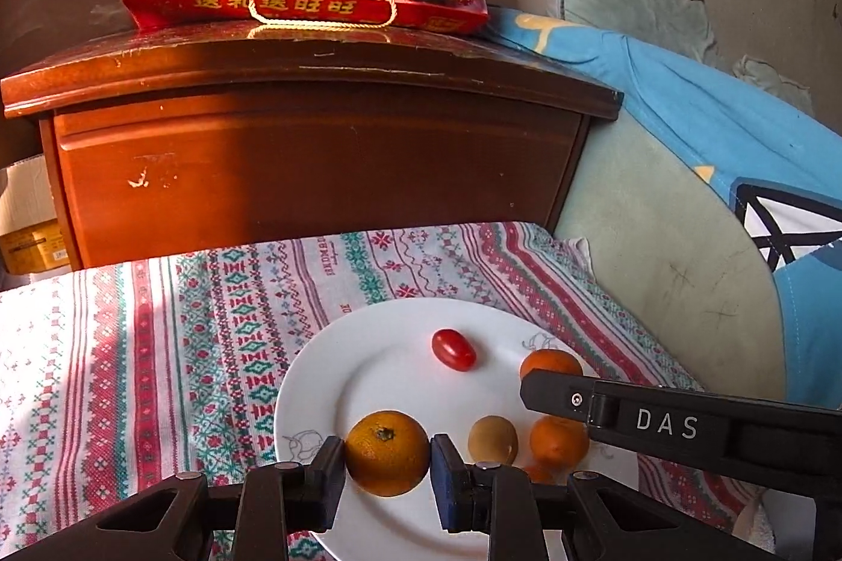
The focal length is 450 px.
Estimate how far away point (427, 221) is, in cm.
38.1
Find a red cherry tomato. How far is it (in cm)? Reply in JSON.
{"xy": [453, 350], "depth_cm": 26.8}
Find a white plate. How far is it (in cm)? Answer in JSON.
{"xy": [390, 531], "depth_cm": 19.0}
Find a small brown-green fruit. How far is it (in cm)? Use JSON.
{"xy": [492, 439], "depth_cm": 21.7}
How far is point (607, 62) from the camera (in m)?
0.33
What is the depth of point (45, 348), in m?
0.23
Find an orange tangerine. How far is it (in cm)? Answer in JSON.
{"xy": [386, 452], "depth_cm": 13.7}
